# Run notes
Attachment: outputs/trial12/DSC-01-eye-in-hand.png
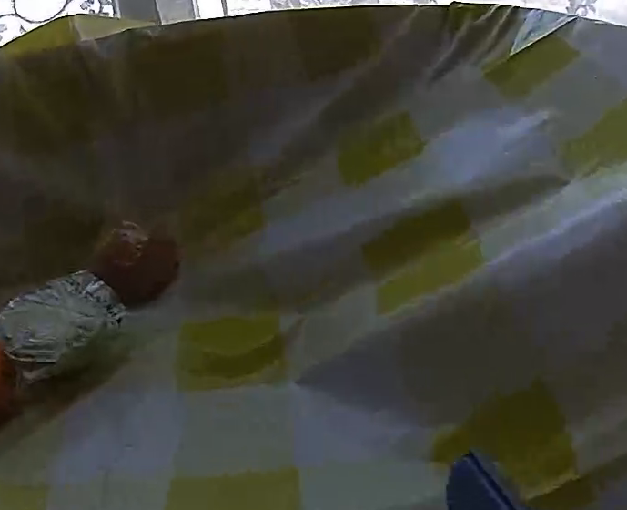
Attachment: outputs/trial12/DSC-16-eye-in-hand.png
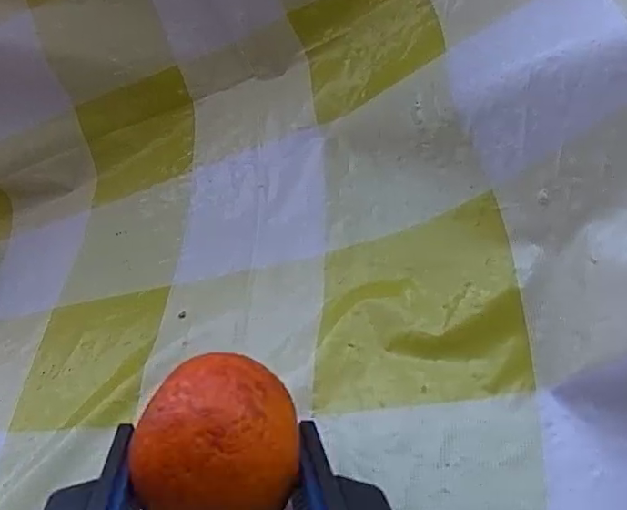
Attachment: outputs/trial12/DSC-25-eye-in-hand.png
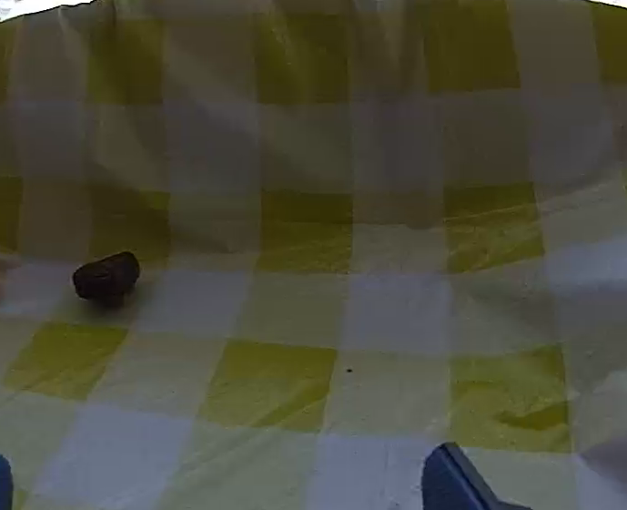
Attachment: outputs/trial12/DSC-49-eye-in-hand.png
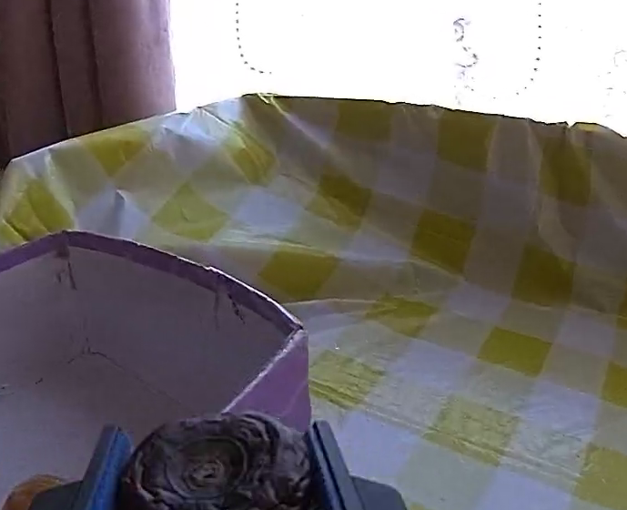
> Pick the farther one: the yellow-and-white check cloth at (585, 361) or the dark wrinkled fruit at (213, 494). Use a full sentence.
Of the yellow-and-white check cloth at (585, 361) and the dark wrinkled fruit at (213, 494), the more distant from the viewpoint is the yellow-and-white check cloth.
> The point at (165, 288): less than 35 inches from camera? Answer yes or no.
Yes
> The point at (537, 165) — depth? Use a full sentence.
In camera coordinates, the point at (537, 165) has a depth of 20.6 inches.
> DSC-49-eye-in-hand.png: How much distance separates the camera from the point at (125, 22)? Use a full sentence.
The estimated depth of the point at (125, 22) from the camera is 21.2 inches.
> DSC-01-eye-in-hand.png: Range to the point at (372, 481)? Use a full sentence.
From where the picture was taken, the point at (372, 481) is about 8.6 inches away.
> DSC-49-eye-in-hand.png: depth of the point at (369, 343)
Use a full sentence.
The camera depth at the point at (369, 343) is 18.7 inches.
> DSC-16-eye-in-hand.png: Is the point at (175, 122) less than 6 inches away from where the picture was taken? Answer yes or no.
No
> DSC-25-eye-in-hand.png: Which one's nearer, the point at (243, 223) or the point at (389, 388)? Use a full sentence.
Between the point at (243, 223) and the point at (389, 388), the lens is nearest to the point at (389, 388).
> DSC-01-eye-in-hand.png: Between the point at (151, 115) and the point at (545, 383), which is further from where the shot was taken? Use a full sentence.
Of the point at (545, 383) and the point at (151, 115), the camera is farther from the point at (151, 115).
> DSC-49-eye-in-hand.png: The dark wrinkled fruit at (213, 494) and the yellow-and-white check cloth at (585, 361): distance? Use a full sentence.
The dark wrinkled fruit at (213, 494) and the yellow-and-white check cloth at (585, 361) sit about 17.2 inches from each other.
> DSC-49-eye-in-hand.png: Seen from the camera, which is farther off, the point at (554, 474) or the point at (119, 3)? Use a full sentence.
From the camera's viewpoint, the farther of the point at (554, 474) and the point at (119, 3) is the point at (119, 3).
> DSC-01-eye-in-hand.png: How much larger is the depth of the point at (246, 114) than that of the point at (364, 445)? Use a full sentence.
The depth offset of the point at (246, 114) relative to the point at (364, 445) is 5.8 inches.
